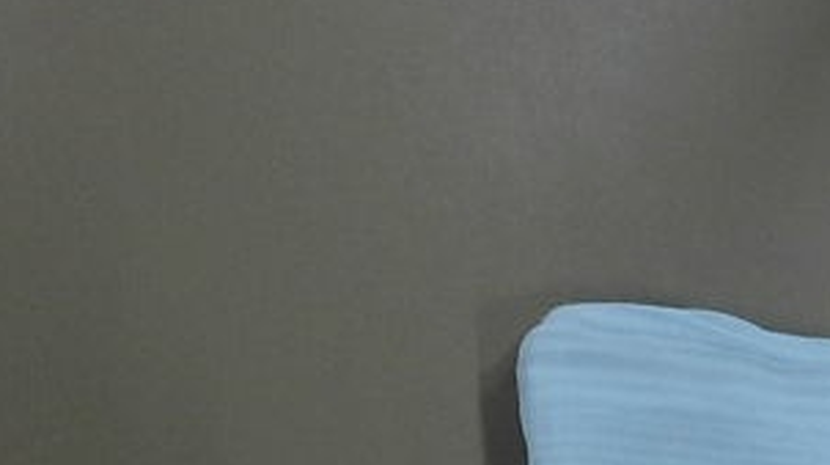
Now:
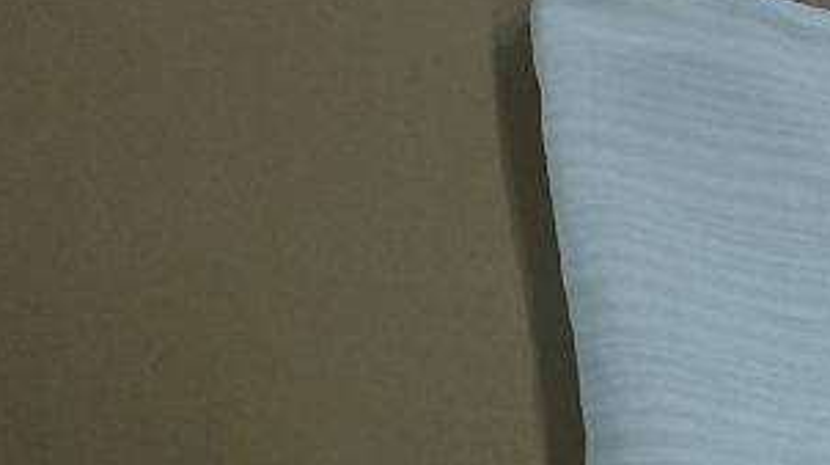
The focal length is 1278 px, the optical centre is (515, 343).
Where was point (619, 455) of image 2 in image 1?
out of view
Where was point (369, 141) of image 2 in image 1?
out of view
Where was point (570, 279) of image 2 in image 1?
out of view
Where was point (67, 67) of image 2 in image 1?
out of view
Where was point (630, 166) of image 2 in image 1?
out of view
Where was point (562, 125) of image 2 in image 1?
out of view
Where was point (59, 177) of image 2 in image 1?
out of view
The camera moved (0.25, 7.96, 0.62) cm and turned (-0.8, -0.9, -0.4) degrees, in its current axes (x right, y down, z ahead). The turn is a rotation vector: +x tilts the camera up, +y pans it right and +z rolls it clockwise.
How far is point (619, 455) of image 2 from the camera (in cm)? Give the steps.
Match in image 1: out of view, so can't triangulate
Depth by eye ≈ 26.7 cm
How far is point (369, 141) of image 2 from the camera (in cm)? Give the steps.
Match in image 1: out of view, so can't triangulate
Depth by eye ≈ 27.7 cm
